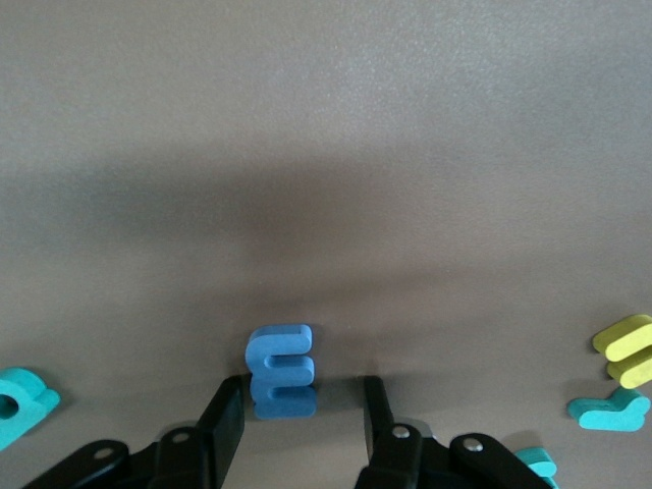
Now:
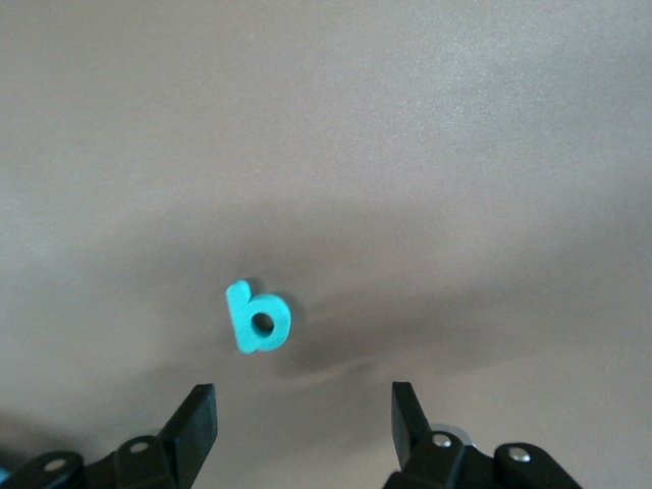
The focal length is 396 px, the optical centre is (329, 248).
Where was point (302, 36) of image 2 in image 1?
out of view
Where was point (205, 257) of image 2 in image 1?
out of view
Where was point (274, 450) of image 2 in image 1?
out of view
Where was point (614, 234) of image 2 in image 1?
[341, 180]
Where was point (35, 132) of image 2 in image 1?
out of view
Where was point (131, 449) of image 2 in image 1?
on the gripper
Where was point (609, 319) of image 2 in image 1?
[328, 288]
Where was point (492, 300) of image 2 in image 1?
[181, 238]
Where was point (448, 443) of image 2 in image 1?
on the gripper
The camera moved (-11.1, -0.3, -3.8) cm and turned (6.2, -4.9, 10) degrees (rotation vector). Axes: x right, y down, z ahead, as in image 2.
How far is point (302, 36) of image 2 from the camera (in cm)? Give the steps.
In image 1: out of view, so can't triangulate
Estimated depth ≈ 15.8 cm
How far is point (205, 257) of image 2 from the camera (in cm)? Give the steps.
In image 1: out of view, so can't triangulate
Estimated depth ≈ 17.6 cm
